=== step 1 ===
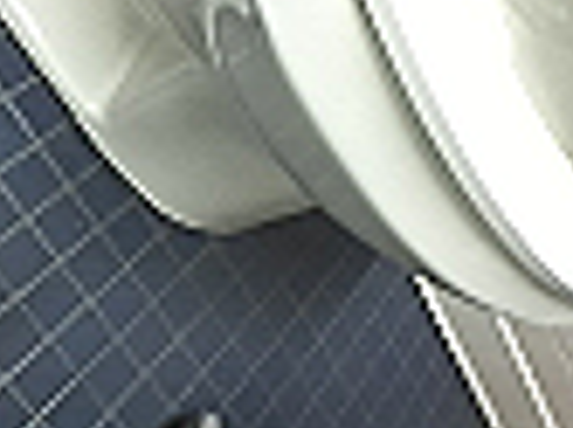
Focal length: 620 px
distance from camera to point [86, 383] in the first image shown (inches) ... 24.0
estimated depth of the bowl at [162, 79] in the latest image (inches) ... 20.2
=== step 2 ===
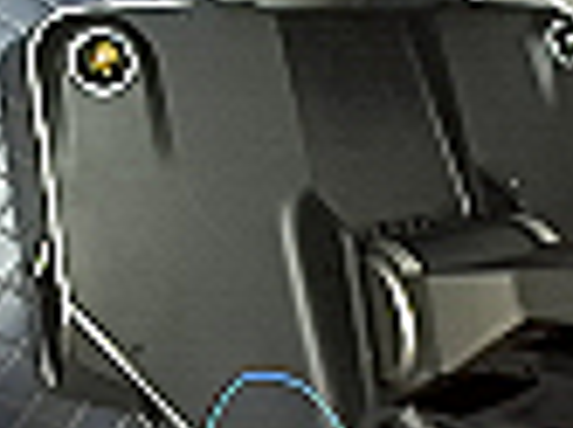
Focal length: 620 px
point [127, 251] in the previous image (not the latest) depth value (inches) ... 25.3
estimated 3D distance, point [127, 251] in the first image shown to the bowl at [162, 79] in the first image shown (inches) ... 8.3
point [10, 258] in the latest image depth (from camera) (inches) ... 28.5
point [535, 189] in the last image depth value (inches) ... 26.4
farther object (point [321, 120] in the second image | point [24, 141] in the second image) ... point [321, 120] in the second image
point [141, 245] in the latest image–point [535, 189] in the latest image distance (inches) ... 16.8
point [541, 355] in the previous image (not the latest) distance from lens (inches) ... 34.7
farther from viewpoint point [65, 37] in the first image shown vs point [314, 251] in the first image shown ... point [314, 251] in the first image shown
